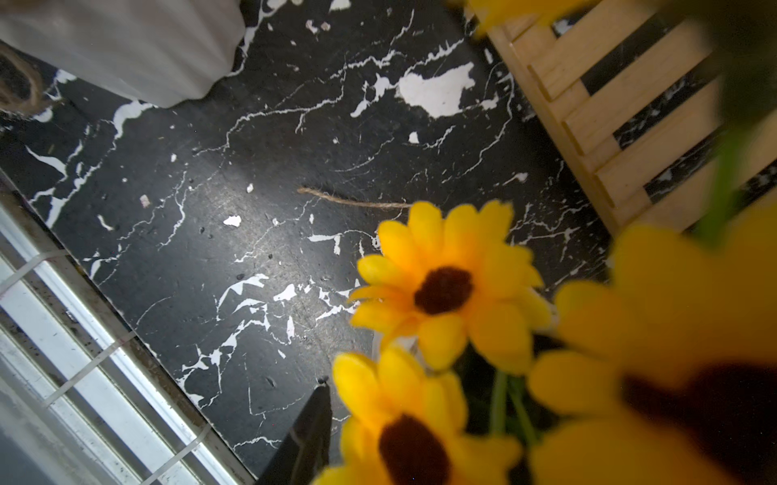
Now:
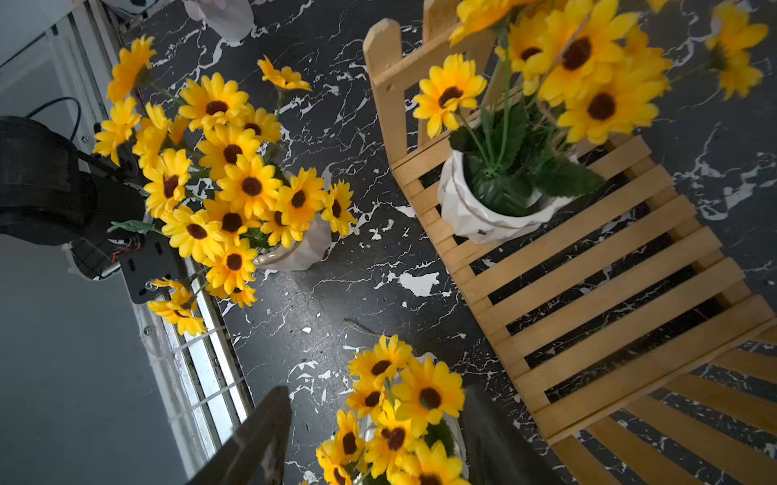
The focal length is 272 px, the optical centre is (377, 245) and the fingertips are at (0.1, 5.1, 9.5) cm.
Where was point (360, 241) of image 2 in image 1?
[306, 19]
